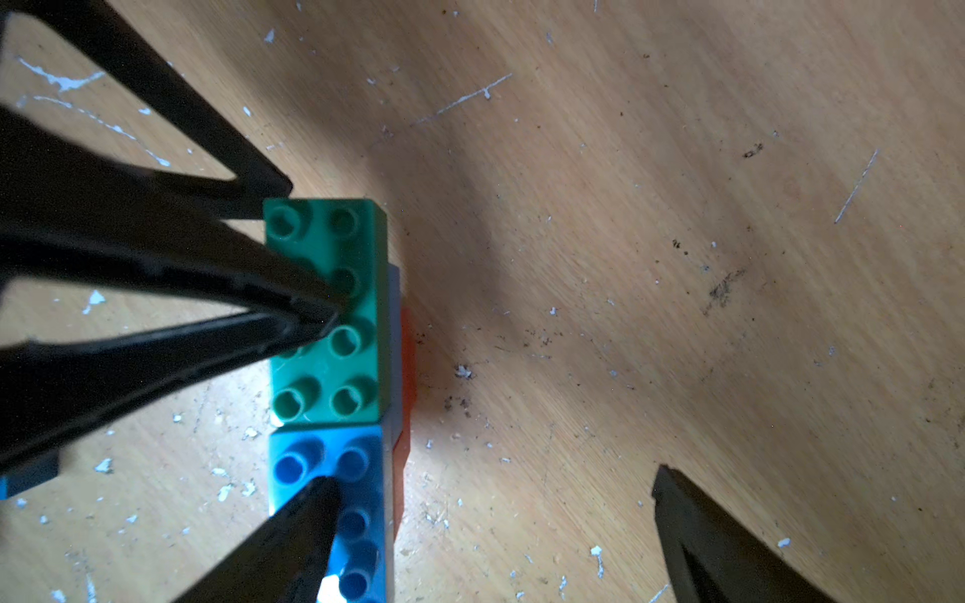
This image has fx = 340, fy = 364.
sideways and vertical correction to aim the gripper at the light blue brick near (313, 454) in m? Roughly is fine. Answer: 0.05 m left; 0.01 m up
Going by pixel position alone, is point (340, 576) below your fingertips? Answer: yes
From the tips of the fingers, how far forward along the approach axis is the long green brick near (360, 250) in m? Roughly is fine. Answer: 0.03 m
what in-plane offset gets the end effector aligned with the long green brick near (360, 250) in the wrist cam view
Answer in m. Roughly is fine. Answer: 0.04 m left; 0.06 m up
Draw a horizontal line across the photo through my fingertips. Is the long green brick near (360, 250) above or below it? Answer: above
